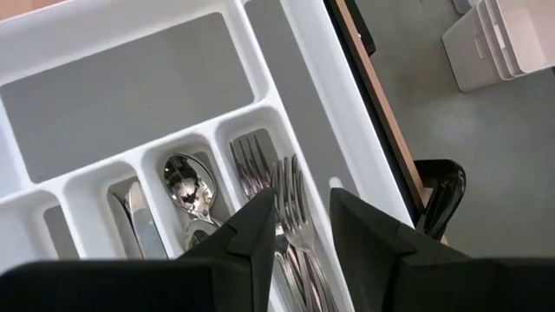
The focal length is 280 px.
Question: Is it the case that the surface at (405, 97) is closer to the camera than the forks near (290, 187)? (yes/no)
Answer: no

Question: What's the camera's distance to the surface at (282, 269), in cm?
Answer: The surface at (282, 269) sits about 23.5 centimeters away.

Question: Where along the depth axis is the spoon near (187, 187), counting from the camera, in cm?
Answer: The spoon near (187, 187) sits about 23.0 centimeters away.

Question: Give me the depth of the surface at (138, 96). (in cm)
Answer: The camera is 25.6 centimeters from the surface at (138, 96).

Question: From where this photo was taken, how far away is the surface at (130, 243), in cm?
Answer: 24.3 centimeters.

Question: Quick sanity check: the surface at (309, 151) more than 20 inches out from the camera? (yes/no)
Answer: no

